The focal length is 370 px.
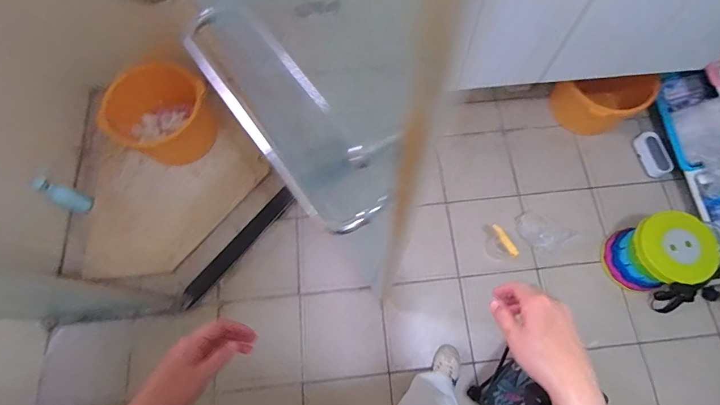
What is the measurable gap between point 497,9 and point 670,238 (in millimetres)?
920

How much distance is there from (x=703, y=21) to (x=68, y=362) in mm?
2313

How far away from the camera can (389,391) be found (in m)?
1.284

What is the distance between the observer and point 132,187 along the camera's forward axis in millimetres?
1606

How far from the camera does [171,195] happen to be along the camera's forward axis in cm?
159.9

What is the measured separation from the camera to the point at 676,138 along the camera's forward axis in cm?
145.0

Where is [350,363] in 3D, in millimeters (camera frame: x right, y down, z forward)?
(-32, 583, 1346)

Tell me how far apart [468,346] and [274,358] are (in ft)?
2.325

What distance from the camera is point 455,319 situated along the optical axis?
1.367 metres

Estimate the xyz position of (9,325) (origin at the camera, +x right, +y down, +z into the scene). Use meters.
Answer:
(-1.120, 0.397, 1.272)

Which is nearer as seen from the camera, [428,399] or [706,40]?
[428,399]

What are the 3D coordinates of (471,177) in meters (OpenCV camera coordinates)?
(0.469, -0.104, 1.533)

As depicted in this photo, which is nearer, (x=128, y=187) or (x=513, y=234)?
(x=513, y=234)

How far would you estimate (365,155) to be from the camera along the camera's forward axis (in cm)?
33.8

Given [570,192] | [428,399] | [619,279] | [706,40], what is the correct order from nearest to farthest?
[428,399]
[706,40]
[619,279]
[570,192]

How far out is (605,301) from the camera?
1376 millimetres

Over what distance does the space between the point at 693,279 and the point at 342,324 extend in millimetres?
1195

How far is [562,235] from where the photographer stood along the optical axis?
1.419 m

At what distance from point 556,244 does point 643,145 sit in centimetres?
60.5

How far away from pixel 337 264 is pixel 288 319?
27.2 centimetres

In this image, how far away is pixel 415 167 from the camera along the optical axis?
4.962 feet

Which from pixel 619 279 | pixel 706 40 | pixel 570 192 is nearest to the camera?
pixel 706 40
